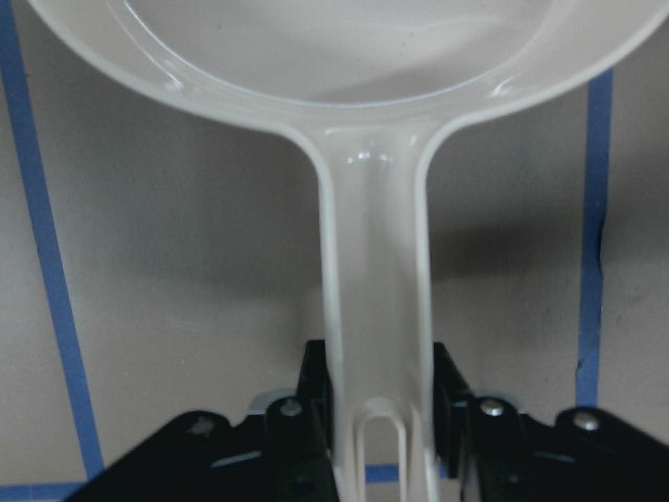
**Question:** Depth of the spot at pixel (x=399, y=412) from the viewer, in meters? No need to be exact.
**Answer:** 0.15 meters

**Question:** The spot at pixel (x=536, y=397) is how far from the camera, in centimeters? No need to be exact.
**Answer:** 23 centimeters

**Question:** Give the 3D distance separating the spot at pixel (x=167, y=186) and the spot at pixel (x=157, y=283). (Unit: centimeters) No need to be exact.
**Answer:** 4 centimeters

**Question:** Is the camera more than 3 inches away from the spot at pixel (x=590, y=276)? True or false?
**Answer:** true

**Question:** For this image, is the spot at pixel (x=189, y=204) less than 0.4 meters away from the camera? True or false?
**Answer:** true

